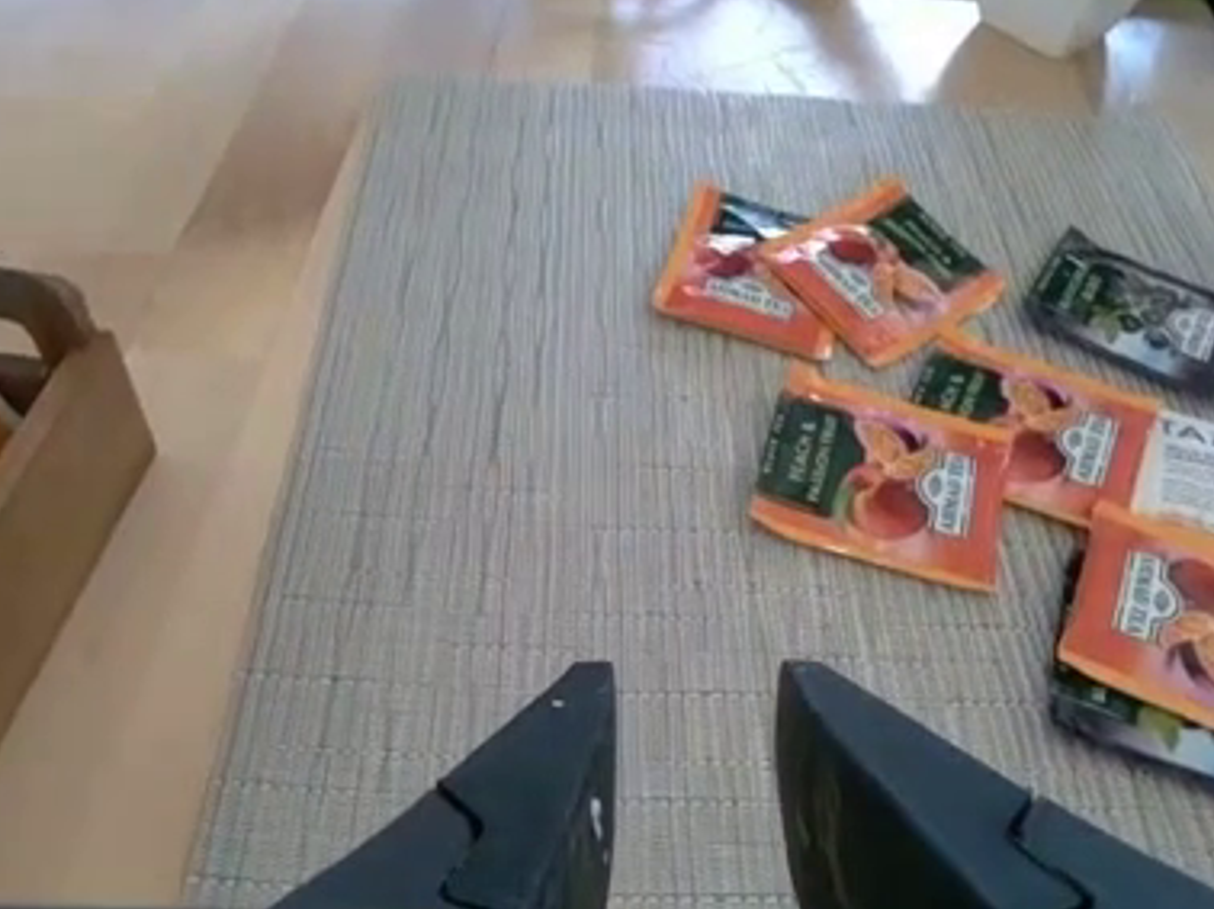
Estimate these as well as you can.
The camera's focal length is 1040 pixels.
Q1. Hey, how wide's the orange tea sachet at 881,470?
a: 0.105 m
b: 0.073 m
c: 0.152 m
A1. b

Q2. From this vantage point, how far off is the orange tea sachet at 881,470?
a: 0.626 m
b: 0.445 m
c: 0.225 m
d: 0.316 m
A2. d

